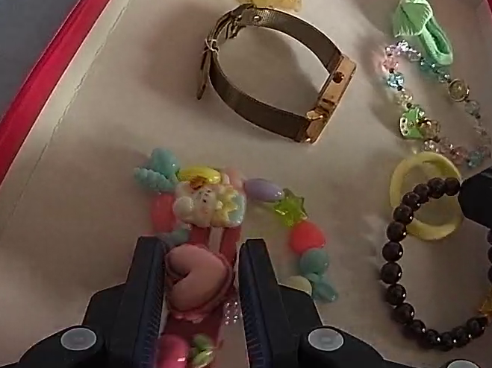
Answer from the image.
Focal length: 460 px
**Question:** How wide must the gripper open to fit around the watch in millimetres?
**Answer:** 54

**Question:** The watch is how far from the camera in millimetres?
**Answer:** 160

